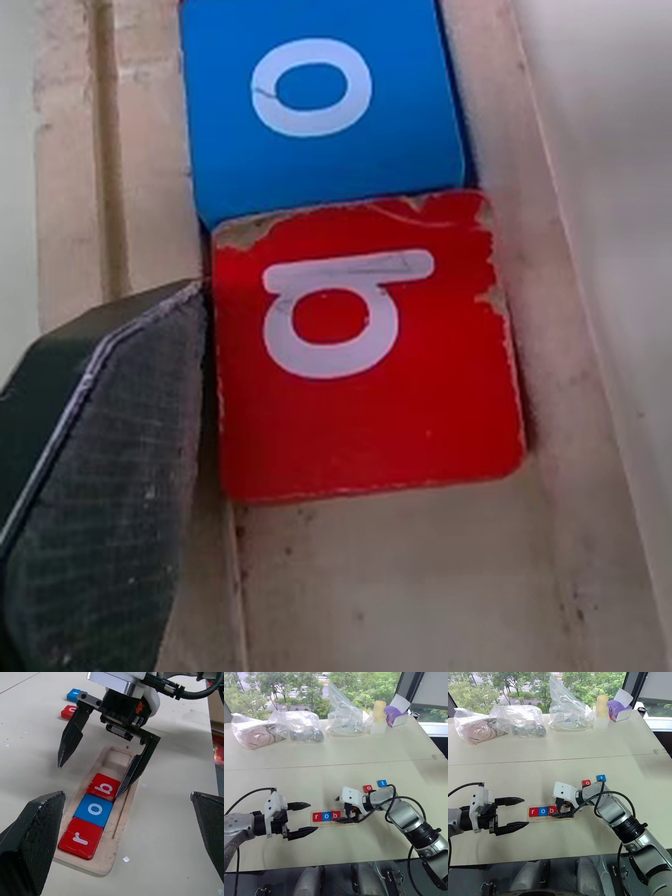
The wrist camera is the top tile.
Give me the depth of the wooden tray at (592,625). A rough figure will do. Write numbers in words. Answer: Nine centimetres.
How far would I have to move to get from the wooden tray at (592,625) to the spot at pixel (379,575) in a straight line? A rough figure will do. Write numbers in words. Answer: Two centimetres.
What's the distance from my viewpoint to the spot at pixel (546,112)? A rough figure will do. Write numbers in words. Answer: Eleven centimetres.
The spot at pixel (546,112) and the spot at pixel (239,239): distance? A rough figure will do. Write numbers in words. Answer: Four centimetres.
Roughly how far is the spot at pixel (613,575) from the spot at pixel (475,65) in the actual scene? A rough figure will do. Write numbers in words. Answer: Six centimetres.
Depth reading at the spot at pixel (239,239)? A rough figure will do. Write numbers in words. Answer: Ten centimetres.
